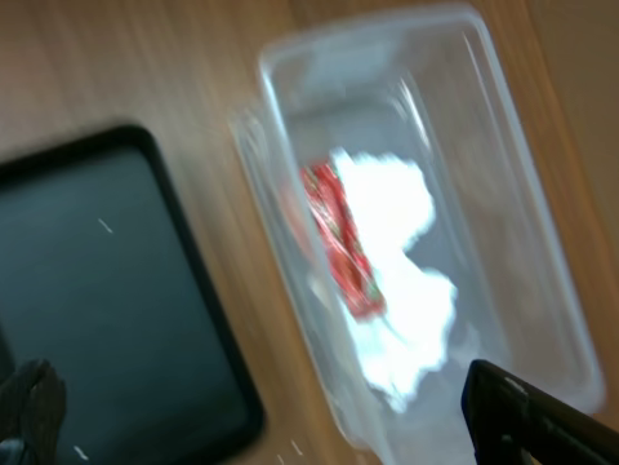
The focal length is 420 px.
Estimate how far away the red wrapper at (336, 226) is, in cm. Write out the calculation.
True span ~ 13.5 cm
Opposite edges: (314, 166), (369, 316)
Apparent span = sqrt((369 - 314)**2 + (316 - 166)**2) = 160 px
Depth = focal length * true span / apparent span = 420 * 13.5 / 160 = 35.4 cm
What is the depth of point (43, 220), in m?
0.335
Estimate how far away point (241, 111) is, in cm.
38.0
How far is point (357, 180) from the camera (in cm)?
37.0
